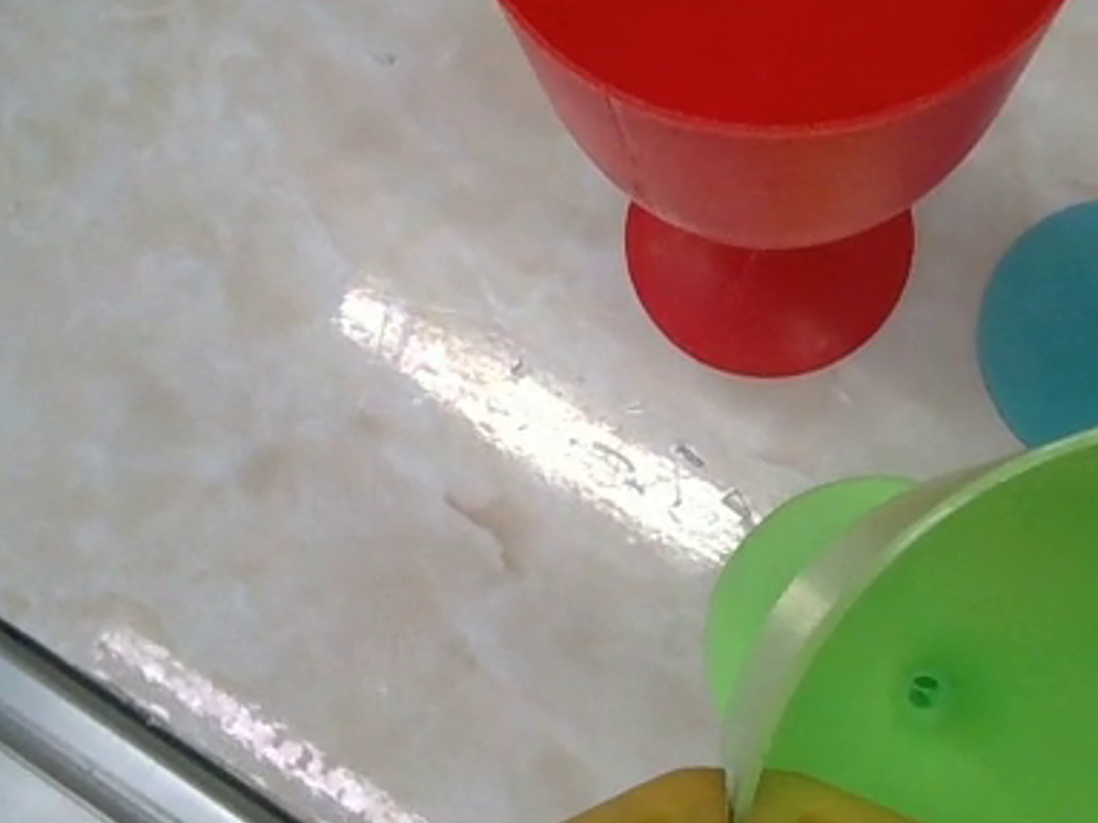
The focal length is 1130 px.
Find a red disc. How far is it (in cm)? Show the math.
Position in the image: (761, 314)
Edges: (636, 291), (900, 296)
Apparent size = sqrt((900 - 636)^2 + (296 - 291)^2) = 264 px
True size ≈ 6.8 cm
Depth = focal length * true size / apparent size = 1130 * 6.8 / 264 = 29.1 cm
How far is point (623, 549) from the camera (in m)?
0.283
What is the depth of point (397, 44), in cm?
30.6
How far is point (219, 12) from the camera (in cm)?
30.8
